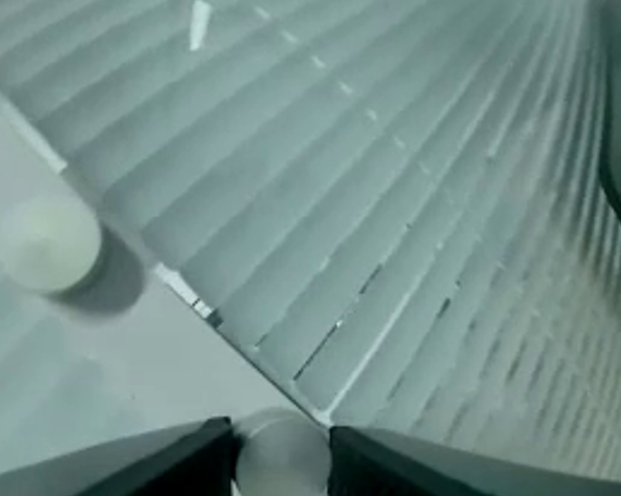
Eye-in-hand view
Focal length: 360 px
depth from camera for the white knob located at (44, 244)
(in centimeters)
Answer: Roughly 8.3 cm.
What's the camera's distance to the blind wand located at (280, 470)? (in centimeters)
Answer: Around 9.9 cm.
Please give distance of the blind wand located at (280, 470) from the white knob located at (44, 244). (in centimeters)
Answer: Roughly 9.4 cm in a straight line.
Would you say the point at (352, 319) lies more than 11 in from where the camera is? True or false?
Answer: False.
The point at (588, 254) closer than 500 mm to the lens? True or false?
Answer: True.
